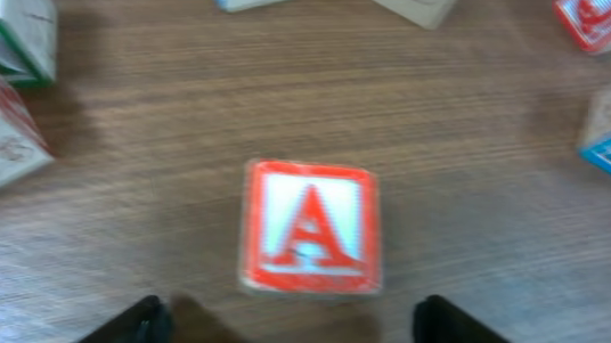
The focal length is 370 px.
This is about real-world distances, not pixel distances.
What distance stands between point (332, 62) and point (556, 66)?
99mm

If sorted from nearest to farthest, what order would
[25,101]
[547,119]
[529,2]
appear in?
[25,101] → [547,119] → [529,2]

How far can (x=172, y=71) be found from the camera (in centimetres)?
12.9

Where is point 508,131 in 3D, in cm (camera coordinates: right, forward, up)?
(7.8, 14.4, 1.5)

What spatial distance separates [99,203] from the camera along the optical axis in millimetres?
108

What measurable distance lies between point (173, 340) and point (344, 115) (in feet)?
0.296

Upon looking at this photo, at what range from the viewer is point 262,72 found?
135 mm

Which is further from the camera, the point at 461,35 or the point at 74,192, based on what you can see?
the point at 461,35

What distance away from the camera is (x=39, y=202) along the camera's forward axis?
0.105 m

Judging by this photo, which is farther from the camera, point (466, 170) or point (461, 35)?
point (461, 35)

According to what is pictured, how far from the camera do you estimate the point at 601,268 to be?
128mm

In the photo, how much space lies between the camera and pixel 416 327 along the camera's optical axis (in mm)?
104

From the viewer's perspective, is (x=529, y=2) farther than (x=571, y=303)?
Yes

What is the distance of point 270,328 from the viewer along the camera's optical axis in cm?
10.3

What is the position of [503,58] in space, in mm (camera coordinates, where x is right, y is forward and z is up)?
(83, 158, 47)

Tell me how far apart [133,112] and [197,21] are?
0.144ft

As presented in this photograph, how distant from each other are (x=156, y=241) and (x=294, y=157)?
0.165 feet

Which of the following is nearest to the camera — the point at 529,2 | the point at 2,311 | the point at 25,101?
the point at 2,311

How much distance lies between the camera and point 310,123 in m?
0.130

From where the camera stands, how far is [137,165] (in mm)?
114

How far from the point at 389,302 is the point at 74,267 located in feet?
0.301

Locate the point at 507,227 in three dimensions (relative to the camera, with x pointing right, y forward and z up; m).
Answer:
(0.070, 0.128, -0.019)

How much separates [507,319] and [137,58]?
0.493 feet
